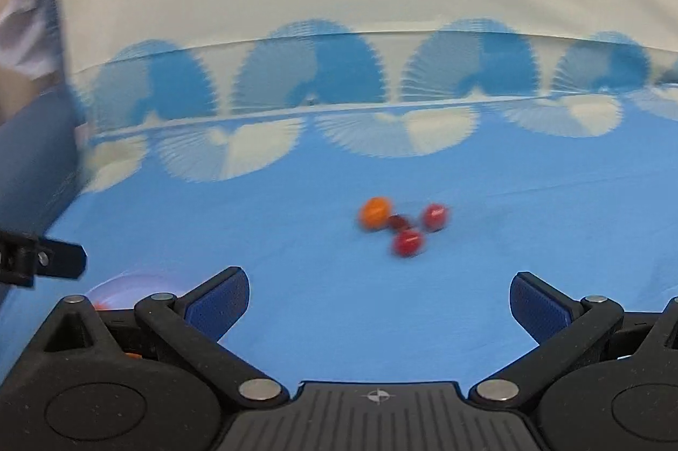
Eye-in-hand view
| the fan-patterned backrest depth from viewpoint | 67.4 cm |
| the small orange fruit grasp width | 3.9 cm |
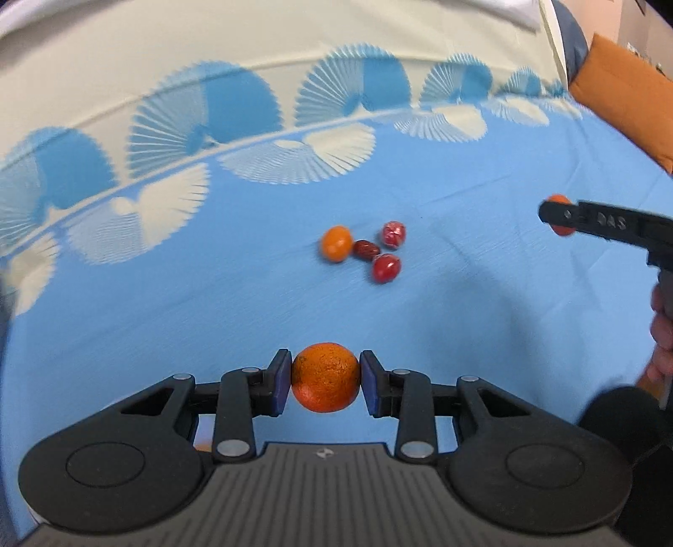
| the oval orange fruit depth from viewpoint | 34.3 cm |
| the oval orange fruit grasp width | 3.7 cm |
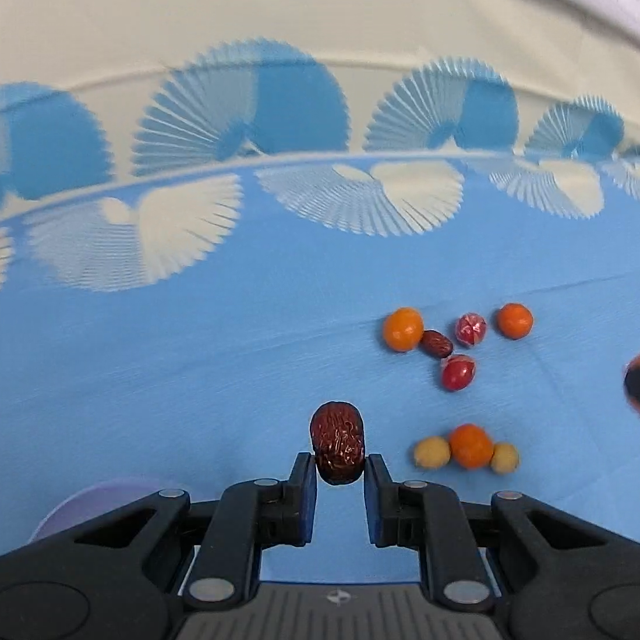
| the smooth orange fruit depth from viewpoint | 38.3 cm |
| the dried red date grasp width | 1.9 cm |
